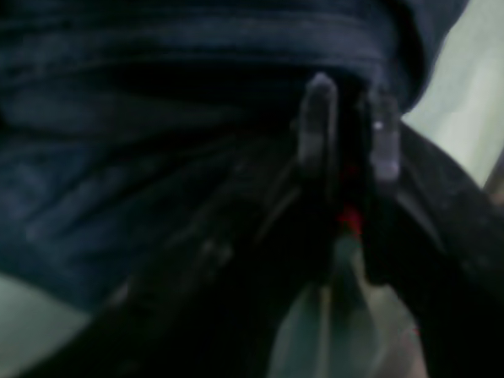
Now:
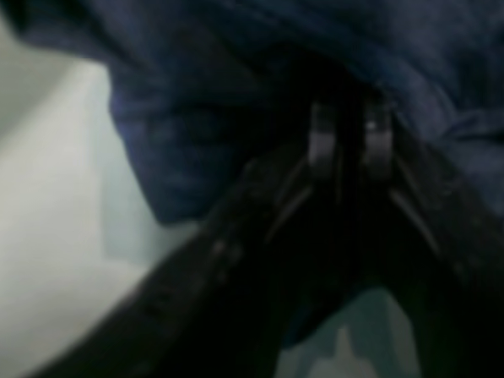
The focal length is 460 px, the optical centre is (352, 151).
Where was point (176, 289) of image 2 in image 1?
on the gripper
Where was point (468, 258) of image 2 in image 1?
on the gripper
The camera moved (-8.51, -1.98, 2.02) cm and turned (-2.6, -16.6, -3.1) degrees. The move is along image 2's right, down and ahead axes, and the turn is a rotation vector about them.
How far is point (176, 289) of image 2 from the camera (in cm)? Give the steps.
Match in image 1: it moves with the camera, so can't triangulate
Depth ≈ 6.5 cm
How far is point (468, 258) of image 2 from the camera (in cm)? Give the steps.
Match in image 1: it moves with the camera, so can't triangulate
Depth ≈ 6.8 cm
